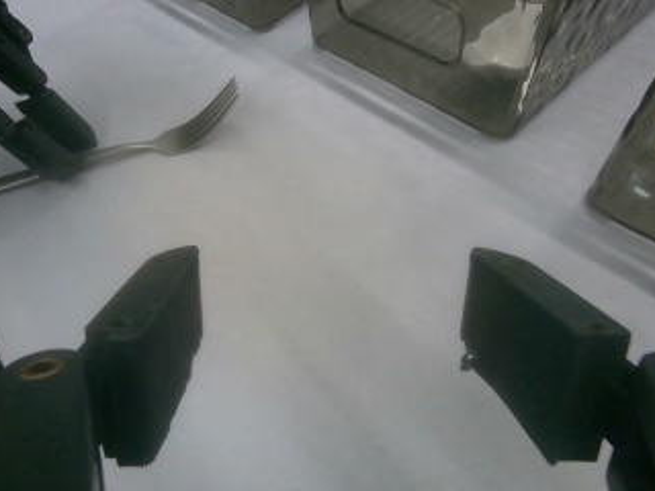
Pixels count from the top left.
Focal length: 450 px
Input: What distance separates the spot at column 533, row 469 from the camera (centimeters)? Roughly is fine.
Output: 16 centimeters
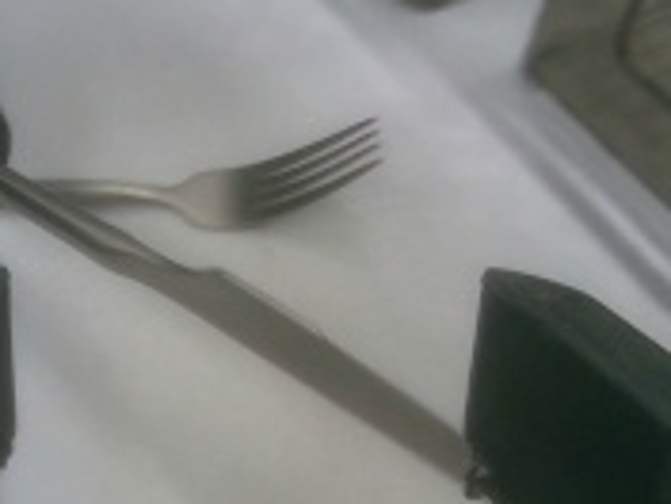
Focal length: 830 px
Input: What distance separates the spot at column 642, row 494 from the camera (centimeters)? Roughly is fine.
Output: 8 centimeters
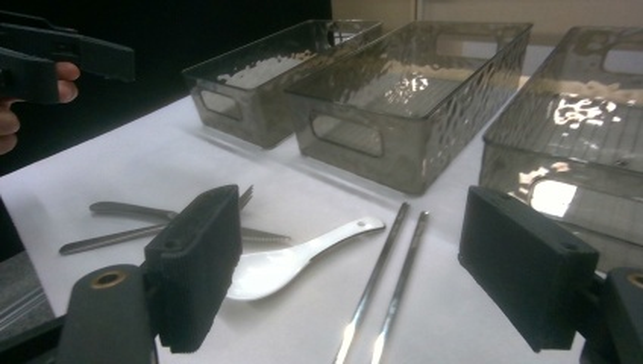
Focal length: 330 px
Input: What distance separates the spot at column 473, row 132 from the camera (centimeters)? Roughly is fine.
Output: 33 centimeters
